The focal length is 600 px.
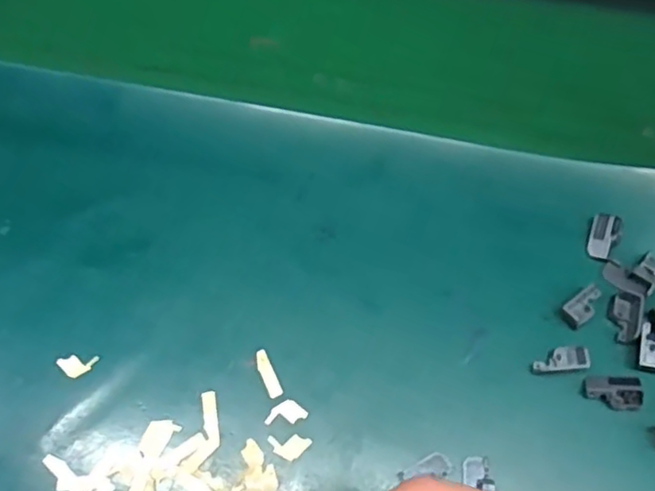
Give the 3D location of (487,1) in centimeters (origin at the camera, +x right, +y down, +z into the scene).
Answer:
(10.5, -16.0, 39.3)

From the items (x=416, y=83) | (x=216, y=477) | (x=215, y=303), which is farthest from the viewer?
(x=416, y=83)

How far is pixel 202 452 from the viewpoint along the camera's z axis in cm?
25.2

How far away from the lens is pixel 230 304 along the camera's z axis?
28.0 cm

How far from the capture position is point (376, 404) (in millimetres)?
258

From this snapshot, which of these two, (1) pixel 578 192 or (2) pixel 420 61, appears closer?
(1) pixel 578 192

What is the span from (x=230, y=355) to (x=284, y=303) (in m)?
0.034

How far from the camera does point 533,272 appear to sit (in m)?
0.283

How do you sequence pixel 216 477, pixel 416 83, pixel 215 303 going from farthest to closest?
pixel 416 83 > pixel 215 303 > pixel 216 477

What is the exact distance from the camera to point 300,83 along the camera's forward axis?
35.4cm

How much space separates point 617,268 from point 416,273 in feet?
0.308

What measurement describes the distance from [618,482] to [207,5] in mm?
351

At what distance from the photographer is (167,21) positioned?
39.4 centimetres

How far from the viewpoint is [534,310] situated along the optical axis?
275mm

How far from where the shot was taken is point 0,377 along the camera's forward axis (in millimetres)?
268

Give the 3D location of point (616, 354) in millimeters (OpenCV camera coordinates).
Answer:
(127, 48, 265)

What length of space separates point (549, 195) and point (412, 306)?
0.090 meters

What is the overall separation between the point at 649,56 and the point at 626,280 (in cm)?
16.2

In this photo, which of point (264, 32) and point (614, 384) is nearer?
point (614, 384)

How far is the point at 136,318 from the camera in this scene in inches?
11.00

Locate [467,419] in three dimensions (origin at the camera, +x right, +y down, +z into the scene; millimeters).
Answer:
(59, 74, 255)

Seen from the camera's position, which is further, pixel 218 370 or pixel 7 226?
pixel 7 226

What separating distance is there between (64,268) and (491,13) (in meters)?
0.298
